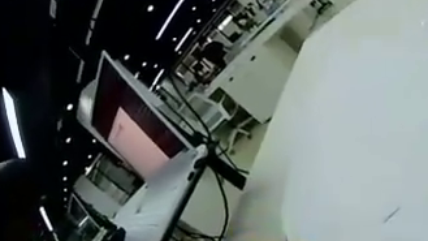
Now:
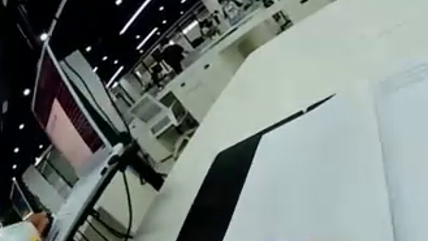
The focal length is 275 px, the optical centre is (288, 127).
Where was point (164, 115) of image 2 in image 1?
[215, 110]
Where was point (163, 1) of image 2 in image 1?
[194, 2]
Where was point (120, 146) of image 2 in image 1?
[203, 148]
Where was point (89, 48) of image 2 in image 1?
[127, 56]
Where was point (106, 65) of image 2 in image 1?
[146, 70]
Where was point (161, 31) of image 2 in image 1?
[197, 31]
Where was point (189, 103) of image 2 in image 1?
[238, 96]
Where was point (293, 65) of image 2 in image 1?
[366, 47]
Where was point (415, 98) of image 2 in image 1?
out of view
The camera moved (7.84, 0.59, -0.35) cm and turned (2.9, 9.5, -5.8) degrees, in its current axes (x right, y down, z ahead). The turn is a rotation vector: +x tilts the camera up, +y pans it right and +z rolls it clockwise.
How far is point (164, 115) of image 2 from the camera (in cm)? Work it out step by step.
Same point in image 1: (215, 110)
Lens distortion: too large to triangulate
Depth: about 298.3 cm
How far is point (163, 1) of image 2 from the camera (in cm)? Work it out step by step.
Same point in image 1: (194, 2)
Lens distortion: too large to triangulate
Depth: about 513.9 cm
